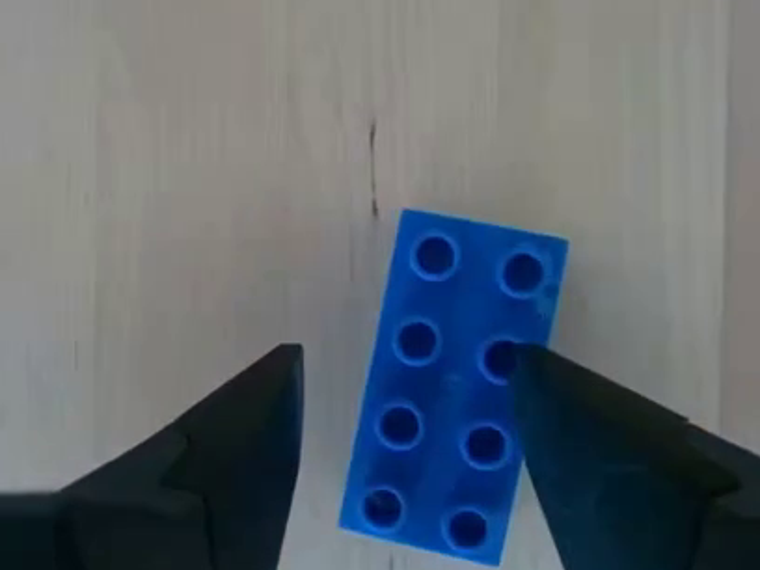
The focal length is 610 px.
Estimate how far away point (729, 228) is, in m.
0.125
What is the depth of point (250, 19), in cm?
13.6
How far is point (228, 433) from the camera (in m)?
0.075
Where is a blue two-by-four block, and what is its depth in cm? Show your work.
Position in the image: (459, 386)
Edges: (419, 548), (485, 225)
Span in the image = √((485 - 419)² + (548 - 225)²) = 330 px
True span ≈ 6.0 cm
Depth = focal length × true span / span in the image = 610 × 6.0 / 330 = 11.1 cm
